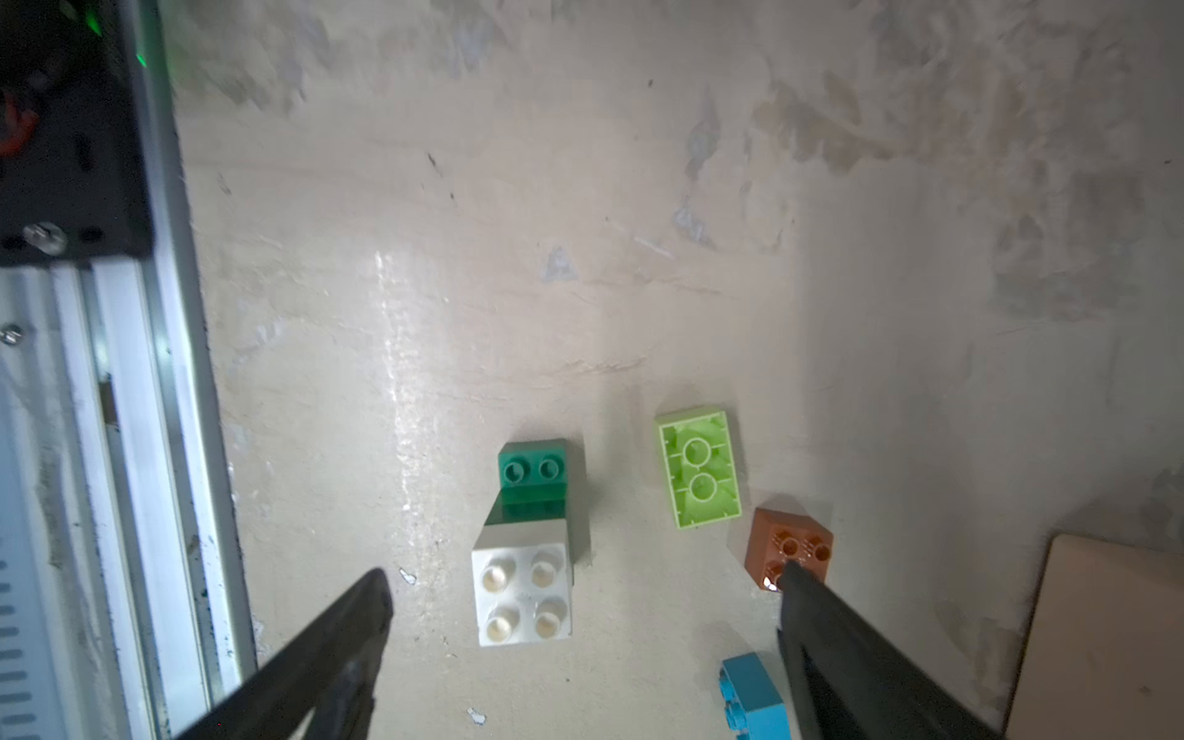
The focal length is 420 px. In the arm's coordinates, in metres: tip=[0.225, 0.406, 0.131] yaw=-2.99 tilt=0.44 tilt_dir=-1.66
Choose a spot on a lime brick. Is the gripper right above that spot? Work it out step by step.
Lime brick: at (701, 470)
Spot straight below the gripper: (564, 474)
Offset right in the picture: about 0.065 m
Offset up in the picture: about 0.001 m
Picture right, in the arm's axes = (cos(yaw), sin(yaw)) = (cos(-2.99), sin(-2.99)) = (-0.989, -0.151)
Picture up, in the arm's axes = (-sin(yaw), cos(yaw)) = (0.151, -0.989)
Move = offset right * picture right + offset up * picture up = 0.065 * (-0.989, -0.151) + 0.001 * (0.151, -0.989) = (-0.064, -0.011) m
Target = tip + move = (0.225, 0.406) + (-0.064, -0.011) = (0.161, 0.395) m
Length of the move = sqrt((-0.064)^2 + (-0.011)^2) = 0.065 m
Lined up (within 0.02 m)? 0.065 >= 0.02, so no
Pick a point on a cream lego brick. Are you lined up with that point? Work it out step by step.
Cream lego brick: at (522, 593)
Spot straight below the gripper: (564, 474)
Offset right in the picture: about -0.017 m
Offset up in the picture: about -0.022 m
Picture right, in the arm's axes = (cos(yaw), sin(yaw)) = (cos(-2.99), sin(-2.99)) = (-0.989, -0.151)
Picture up, in the arm's axes = (-sin(yaw), cos(yaw)) = (0.151, -0.989)
Move = offset right * picture right + offset up * picture up = -0.017 * (-0.989, -0.151) + (-0.022) * (0.151, -0.989) = (0.013, 0.024) m
Target = tip + move = (0.225, 0.406) + (0.013, 0.024) = (0.238, 0.430) m
Length of the move = sqrt(0.013^2 + 0.024^2) = 0.027 m
Lined up (within 0.02 m)? 0.027 >= 0.02, so no
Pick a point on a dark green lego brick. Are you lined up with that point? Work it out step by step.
Dark green lego brick: at (534, 473)
Spot straight below the gripper: (564, 474)
Offset right in the picture: about -0.014 m
Offset up in the picture: about 0.000 m
Picture right, in the arm's axes = (cos(yaw), sin(yaw)) = (cos(-2.99), sin(-2.99)) = (-0.989, -0.151)
Picture up, in the arm's axes = (-sin(yaw), cos(yaw)) = (0.151, -0.989)
Move = offset right * picture right + offset up * picture up = -0.014 * (-0.989, -0.151) + 0.000 * (0.151, -0.989) = (0.014, 0.002) m
Target = tip + move = (0.225, 0.406) + (0.014, 0.002) = (0.239, 0.408) m
Length of the move = sqrt(0.014^2 + 0.002^2) = 0.014 m
Lined up (within 0.02 m)? 0.014 < 0.02, so yes
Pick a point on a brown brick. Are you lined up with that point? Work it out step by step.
Brown brick: at (787, 544)
Spot straight below the gripper: (564, 474)
Offset right in the picture: about 0.108 m
Offset up in the picture: about -0.034 m
Picture right, in the arm's axes = (cos(yaw), sin(yaw)) = (cos(-2.99), sin(-2.99)) = (-0.989, -0.151)
Picture up, in the arm's axes = (-sin(yaw), cos(yaw)) = (0.151, -0.989)
Move = offset right * picture right + offset up * picture up = 0.108 * (-0.989, -0.151) + (-0.034) * (0.151, -0.989) = (-0.112, 0.017) m
Target = tip + move = (0.225, 0.406) + (-0.112, 0.017) = (0.113, 0.423) m
Length of the move = sqrt((-0.112)^2 + 0.017^2) = 0.113 m
Lined up (within 0.02 m)? 0.113 >= 0.02, so no
